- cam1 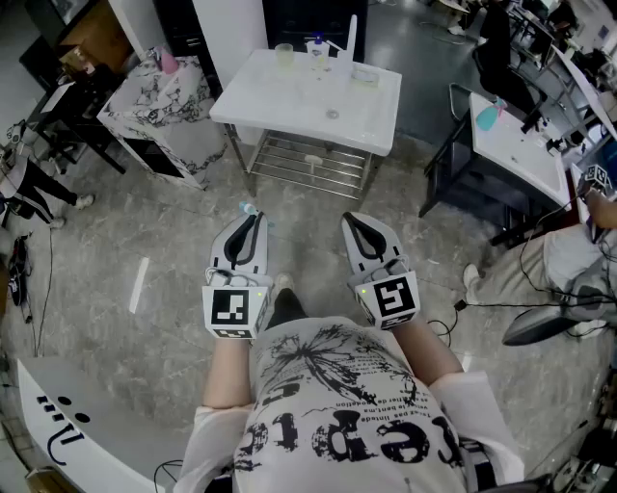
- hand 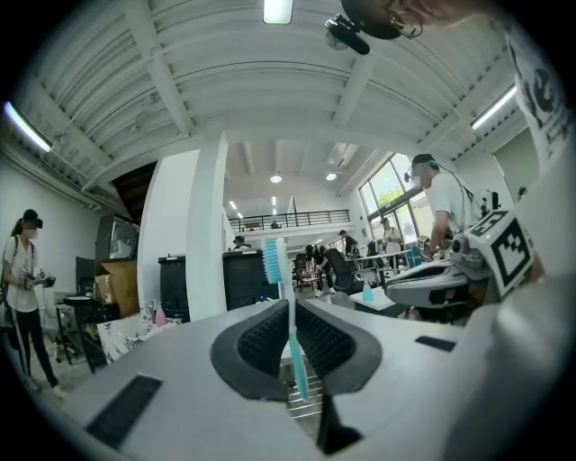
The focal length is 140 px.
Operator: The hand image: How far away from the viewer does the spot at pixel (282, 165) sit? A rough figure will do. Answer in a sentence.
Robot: I'd estimate 6.2 m.
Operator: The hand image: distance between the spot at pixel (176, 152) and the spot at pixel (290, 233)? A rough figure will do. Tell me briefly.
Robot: Looks like 5.3 m.
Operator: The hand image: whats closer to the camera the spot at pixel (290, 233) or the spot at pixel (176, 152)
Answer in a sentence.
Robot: That's the spot at pixel (176, 152).
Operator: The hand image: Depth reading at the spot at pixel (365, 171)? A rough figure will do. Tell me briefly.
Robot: 5.5 m.
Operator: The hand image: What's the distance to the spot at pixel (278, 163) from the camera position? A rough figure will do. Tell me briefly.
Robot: Around 6.1 m.
